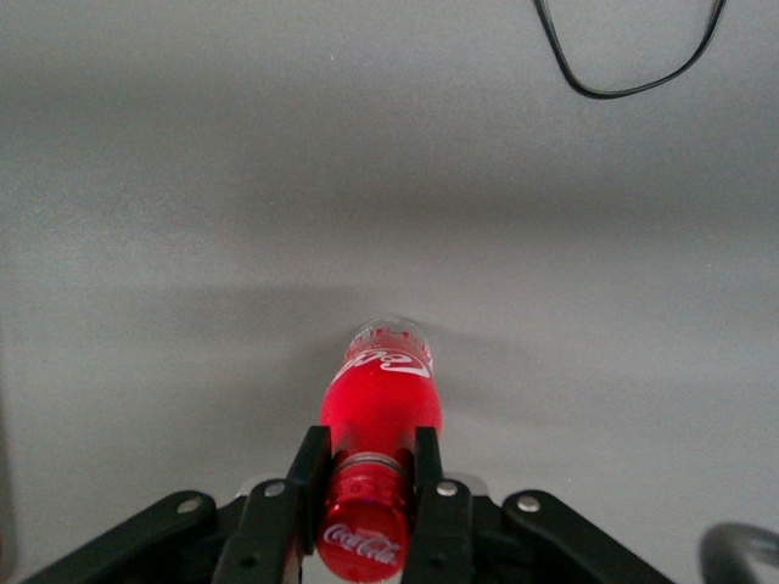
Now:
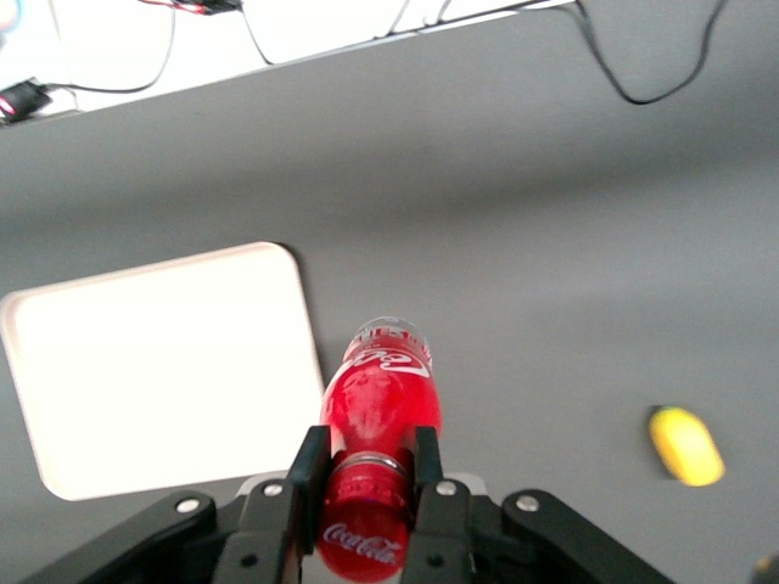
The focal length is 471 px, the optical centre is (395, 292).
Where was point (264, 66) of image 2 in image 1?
out of view
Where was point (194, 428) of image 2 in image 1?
out of view
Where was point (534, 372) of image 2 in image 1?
hidden
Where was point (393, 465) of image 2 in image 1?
moved
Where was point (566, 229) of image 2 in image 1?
[436, 283]
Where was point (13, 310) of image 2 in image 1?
out of view
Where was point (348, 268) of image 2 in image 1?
[57, 281]
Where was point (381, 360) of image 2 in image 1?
moved
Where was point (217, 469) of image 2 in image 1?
out of view
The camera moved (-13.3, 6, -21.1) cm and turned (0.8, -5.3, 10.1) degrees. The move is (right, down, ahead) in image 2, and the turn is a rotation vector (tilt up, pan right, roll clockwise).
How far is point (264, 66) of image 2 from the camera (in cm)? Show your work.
Match in image 1: out of view, so can't triangulate
Estimated depth: about 51.5 cm
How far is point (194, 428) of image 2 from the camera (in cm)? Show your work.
Match in image 1: out of view, so can't triangulate
Estimated depth: about 56.0 cm
